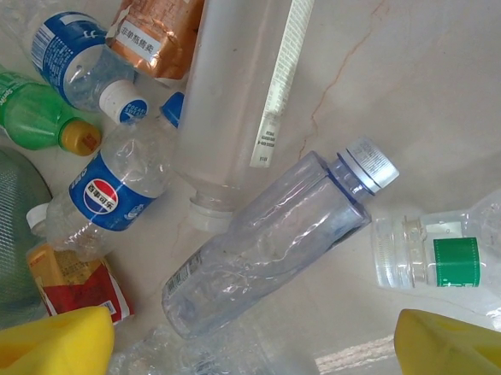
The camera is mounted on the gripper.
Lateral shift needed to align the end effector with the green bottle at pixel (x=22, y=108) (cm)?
19.8 centimetres left
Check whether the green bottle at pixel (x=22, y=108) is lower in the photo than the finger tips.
no
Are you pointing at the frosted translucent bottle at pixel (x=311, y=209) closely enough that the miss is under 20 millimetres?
no
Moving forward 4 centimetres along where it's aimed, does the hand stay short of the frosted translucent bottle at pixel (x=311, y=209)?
yes
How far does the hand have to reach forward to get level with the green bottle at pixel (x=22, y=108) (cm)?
22.0 centimetres
